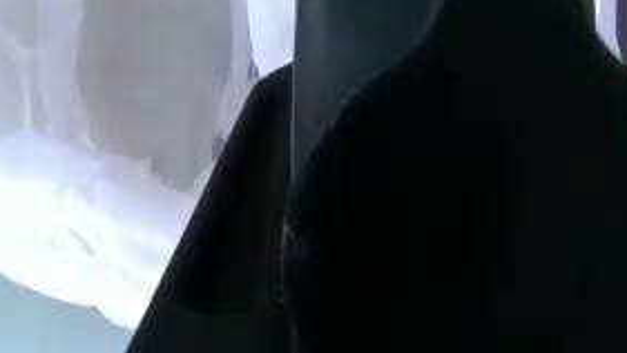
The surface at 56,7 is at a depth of 39.4 cm.
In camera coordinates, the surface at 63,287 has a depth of 35.6 cm.
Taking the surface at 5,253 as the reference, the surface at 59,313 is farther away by 121.9 cm.
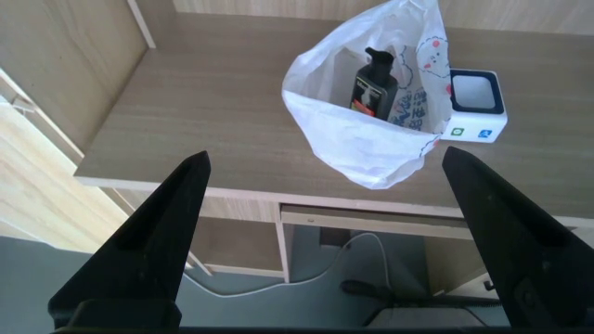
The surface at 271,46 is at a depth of 66.6 cm.
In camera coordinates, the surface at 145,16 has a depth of 60.5 cm.
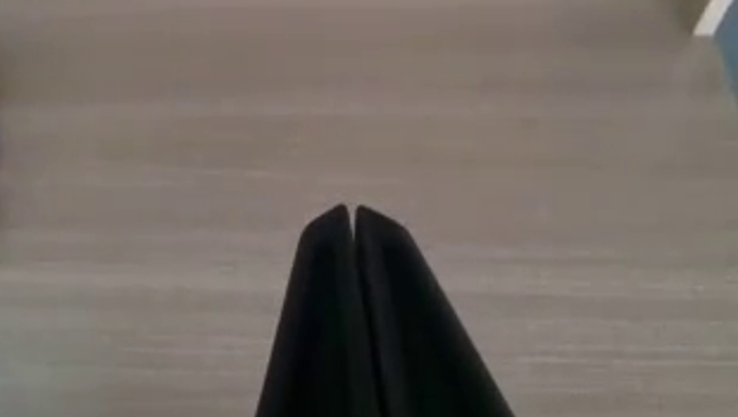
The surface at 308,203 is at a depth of 50.1 cm.
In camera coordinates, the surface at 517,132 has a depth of 54.7 cm.
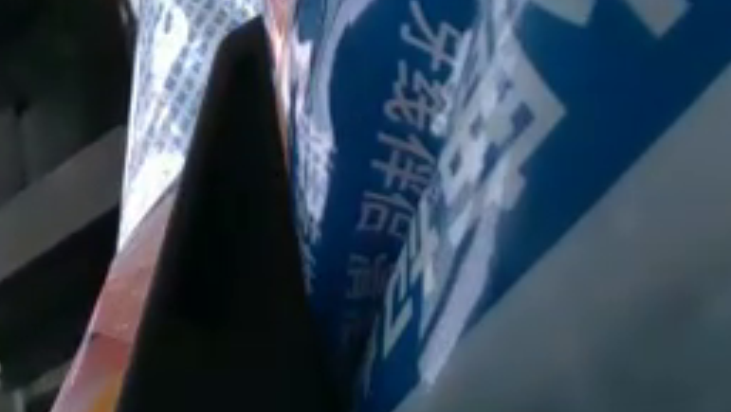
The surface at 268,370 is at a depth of 7.4 cm.
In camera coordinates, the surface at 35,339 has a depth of 51.0 cm.
